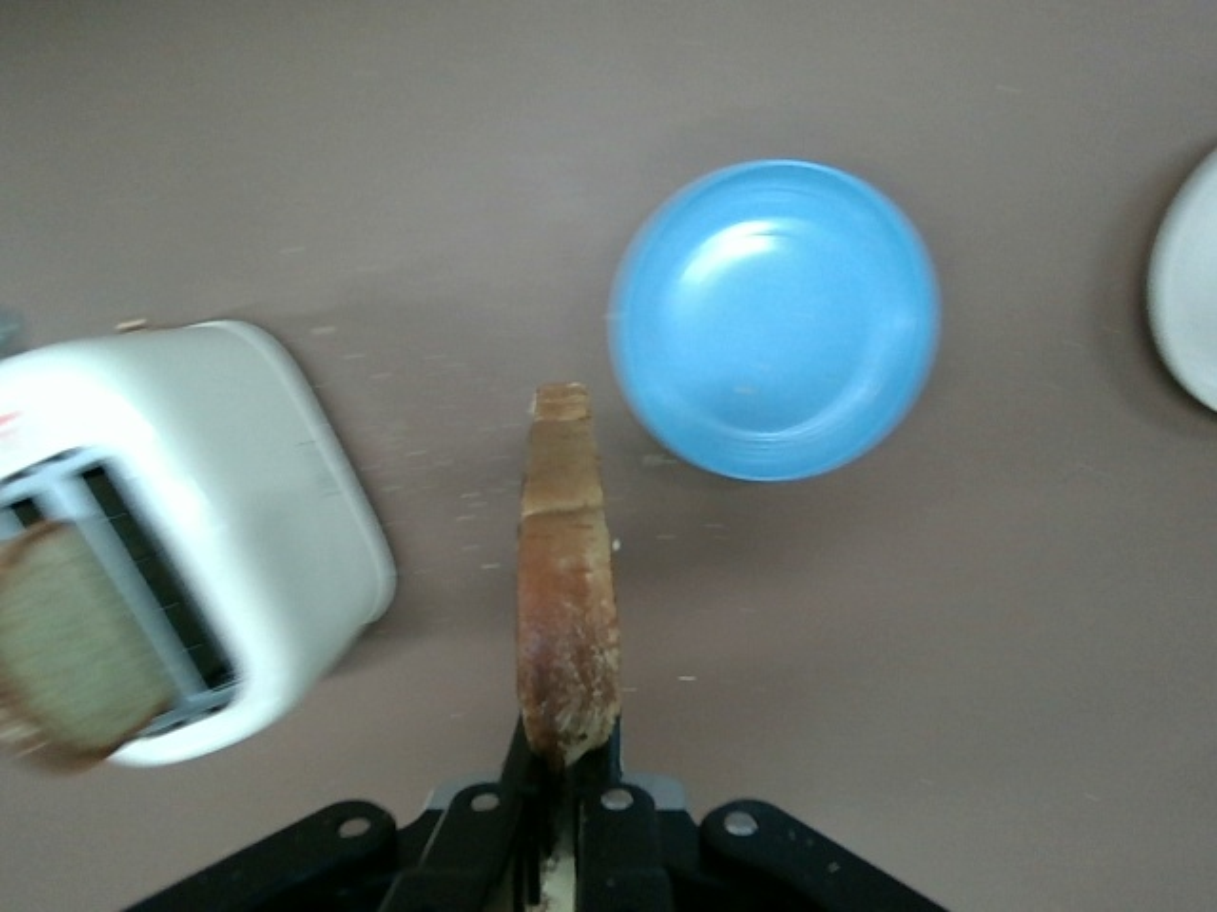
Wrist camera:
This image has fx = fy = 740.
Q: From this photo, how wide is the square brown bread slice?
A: 18 mm.
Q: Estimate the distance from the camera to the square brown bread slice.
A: 133 mm.
